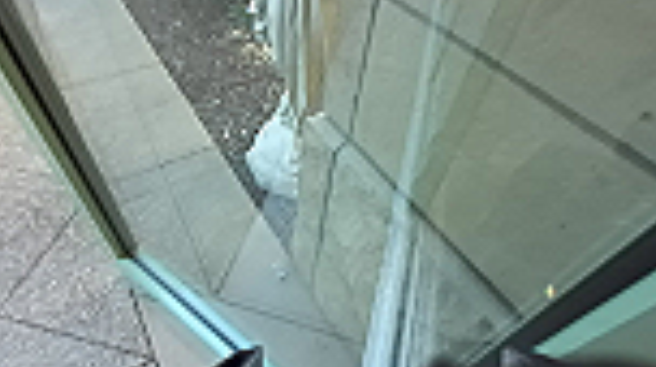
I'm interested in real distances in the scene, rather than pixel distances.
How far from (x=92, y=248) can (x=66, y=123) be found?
0.671 metres

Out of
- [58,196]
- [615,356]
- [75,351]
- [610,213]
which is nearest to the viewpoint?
[610,213]

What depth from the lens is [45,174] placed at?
59.30 inches

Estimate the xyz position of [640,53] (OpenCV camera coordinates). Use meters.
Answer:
(0.169, -0.070, 0.207)

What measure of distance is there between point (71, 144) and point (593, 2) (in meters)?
1.010

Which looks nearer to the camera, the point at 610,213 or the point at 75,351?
the point at 610,213

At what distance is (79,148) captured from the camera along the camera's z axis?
3.003ft

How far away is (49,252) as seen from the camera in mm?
1402

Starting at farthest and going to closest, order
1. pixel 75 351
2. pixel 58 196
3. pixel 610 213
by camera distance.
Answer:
pixel 58 196 → pixel 75 351 → pixel 610 213

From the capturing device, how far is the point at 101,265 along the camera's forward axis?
53.64 inches

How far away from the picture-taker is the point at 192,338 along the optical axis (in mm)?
1068

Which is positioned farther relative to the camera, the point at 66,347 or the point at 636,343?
the point at 66,347

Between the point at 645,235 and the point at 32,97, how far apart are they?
3.223ft

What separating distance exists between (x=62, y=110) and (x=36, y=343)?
813mm

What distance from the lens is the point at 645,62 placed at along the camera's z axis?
0.207m

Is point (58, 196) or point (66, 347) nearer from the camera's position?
point (66, 347)

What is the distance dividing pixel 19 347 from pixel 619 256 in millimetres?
1542

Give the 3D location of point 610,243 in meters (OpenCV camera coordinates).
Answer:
(0.191, 0.041, 0.261)

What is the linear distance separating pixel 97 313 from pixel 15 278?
32.6 cm

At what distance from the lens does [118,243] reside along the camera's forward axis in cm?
101.7

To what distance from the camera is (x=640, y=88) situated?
21.3 cm

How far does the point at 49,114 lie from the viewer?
836mm

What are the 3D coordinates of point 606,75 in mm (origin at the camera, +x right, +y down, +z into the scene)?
(166, -64, 229)
